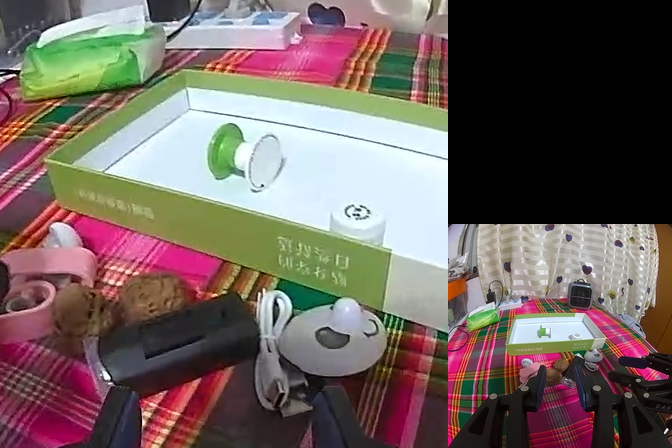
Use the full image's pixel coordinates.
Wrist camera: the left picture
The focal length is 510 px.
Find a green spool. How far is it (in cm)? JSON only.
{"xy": [242, 154], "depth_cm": 28.2}
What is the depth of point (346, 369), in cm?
17.1
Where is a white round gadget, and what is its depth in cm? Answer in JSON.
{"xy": [333, 344], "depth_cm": 17.5}
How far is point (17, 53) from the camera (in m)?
0.593
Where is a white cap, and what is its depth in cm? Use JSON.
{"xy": [358, 220], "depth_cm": 23.1}
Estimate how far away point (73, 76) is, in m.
0.434
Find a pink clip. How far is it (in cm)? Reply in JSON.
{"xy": [35, 290], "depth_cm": 22.7}
